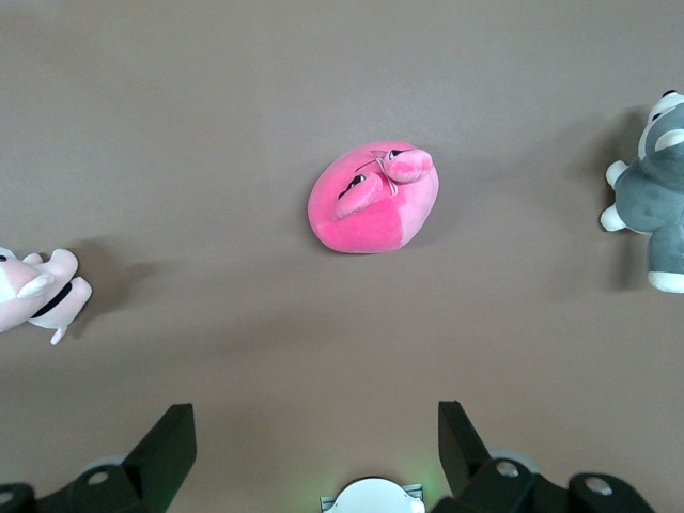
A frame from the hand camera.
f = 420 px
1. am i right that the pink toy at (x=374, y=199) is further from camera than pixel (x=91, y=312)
no
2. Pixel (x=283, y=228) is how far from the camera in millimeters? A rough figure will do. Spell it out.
six hundred sixty millimetres
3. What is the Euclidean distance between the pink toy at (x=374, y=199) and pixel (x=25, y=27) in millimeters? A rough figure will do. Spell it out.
five hundred seventy-six millimetres
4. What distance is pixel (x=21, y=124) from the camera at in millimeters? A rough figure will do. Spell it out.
six hundred twenty millimetres
